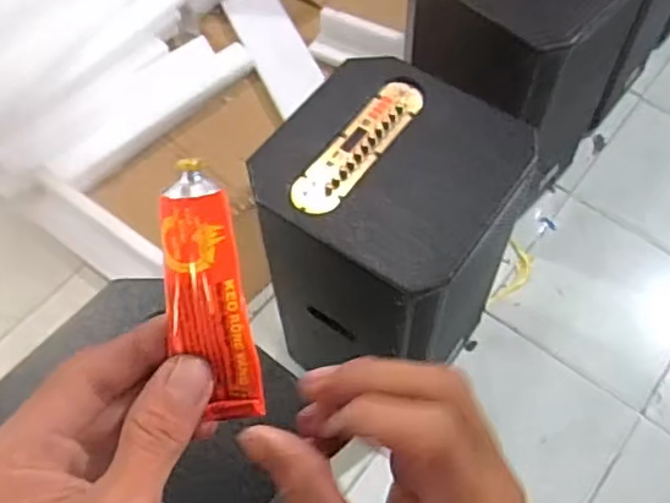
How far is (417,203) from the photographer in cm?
101.0

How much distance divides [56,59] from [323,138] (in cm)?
94.8

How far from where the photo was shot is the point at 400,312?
0.984 meters

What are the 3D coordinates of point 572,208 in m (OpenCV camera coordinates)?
(0.569, -0.101, 1.657)

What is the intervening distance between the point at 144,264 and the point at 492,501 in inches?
54.43

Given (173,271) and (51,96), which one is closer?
(173,271)

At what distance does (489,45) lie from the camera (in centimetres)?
120.1

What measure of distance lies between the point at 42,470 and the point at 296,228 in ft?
2.646

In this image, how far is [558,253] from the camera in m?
1.643

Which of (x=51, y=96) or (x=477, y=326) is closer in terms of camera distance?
(x=477, y=326)

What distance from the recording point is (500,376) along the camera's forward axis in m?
1.469

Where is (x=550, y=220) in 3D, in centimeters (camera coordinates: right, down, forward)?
(51.9, -7.2, 166.6)

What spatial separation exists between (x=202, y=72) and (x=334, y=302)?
0.965 m

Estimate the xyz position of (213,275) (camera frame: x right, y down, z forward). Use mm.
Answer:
(-41, 9, 244)

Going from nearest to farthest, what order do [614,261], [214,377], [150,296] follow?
[214,377] → [150,296] → [614,261]

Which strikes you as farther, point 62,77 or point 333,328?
point 62,77

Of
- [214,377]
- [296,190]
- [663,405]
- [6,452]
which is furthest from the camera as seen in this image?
[663,405]

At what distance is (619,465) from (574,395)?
15.9 cm

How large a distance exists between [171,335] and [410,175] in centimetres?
81.2

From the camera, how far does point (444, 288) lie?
37.95 inches

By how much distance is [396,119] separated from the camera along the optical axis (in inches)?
42.70

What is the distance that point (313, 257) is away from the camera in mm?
1059

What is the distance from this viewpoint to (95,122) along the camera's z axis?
5.790 ft
